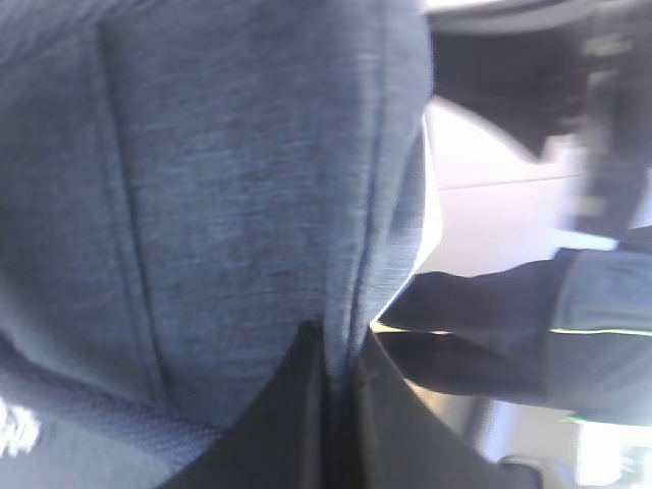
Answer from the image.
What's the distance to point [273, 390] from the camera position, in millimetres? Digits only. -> 87
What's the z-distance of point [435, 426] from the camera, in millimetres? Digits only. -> 76
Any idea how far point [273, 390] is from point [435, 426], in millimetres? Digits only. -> 28
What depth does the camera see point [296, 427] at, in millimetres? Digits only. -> 75
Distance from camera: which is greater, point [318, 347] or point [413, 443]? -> point [318, 347]
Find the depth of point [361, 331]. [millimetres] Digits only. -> 108
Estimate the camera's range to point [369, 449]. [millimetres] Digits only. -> 70
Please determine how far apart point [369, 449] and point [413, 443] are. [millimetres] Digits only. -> 7
